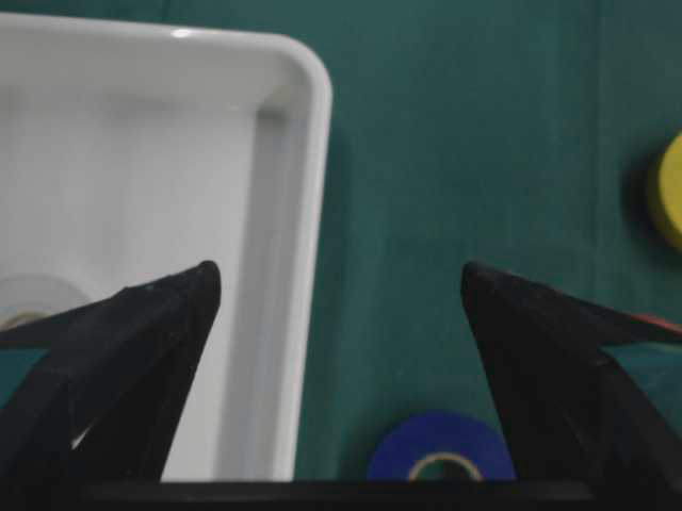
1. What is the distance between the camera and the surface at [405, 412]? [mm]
Approx. 341 millimeters.
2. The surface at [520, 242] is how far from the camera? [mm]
Approx. 356 millimeters.
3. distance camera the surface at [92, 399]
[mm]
Approx. 97 millimeters.
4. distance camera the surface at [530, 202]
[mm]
Approx. 360 millimeters.
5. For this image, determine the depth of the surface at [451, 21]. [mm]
Approx. 379 millimeters.
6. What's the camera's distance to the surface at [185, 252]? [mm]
Approx. 357 millimeters.
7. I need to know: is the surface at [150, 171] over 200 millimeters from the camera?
Yes.
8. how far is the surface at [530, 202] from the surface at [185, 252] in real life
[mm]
Approx. 184 millimeters.
